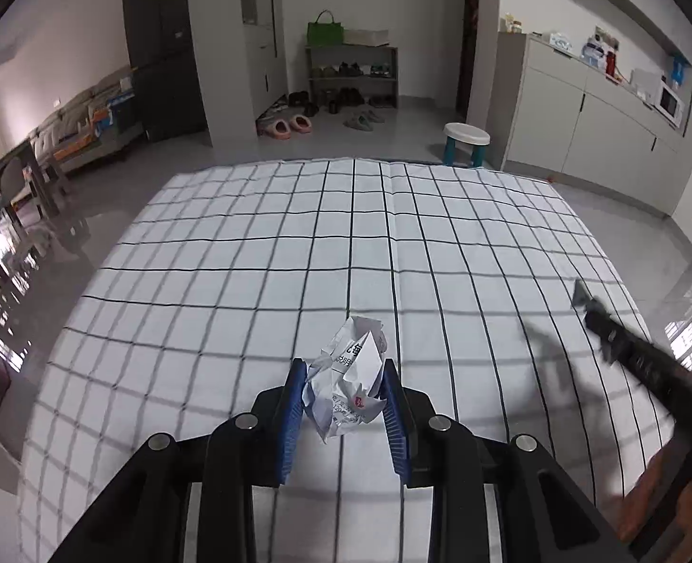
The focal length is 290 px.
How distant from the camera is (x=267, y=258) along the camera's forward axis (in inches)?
10.99

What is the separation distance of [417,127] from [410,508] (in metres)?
2.214

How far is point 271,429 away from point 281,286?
7.46 inches

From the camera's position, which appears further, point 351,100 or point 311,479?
point 351,100

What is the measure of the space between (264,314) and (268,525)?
0.531ft

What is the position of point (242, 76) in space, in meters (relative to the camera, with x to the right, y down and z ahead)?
(-0.622, -1.253, 1.378)

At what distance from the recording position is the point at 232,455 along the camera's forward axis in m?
0.057

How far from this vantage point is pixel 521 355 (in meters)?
0.201

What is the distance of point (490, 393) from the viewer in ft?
0.599

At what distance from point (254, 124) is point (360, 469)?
6.465 ft

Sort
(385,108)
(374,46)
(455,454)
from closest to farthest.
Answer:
1. (455,454)
2. (374,46)
3. (385,108)

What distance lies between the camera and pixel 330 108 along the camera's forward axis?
6.965 feet

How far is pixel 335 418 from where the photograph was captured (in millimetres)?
98

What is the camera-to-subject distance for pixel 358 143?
1.619 meters

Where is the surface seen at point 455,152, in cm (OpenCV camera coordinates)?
(64.6, -76.2, 152.3)

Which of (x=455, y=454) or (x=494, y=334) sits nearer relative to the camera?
(x=455, y=454)

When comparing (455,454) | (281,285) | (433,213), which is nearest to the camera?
(455,454)

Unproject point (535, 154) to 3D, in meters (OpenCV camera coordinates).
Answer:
(1.071, -0.730, 1.286)

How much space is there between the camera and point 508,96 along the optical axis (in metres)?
1.148

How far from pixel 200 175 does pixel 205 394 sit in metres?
0.378

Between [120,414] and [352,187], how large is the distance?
36.1 cm

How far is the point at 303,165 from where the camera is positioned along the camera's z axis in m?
0.419

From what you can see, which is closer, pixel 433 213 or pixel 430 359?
pixel 430 359
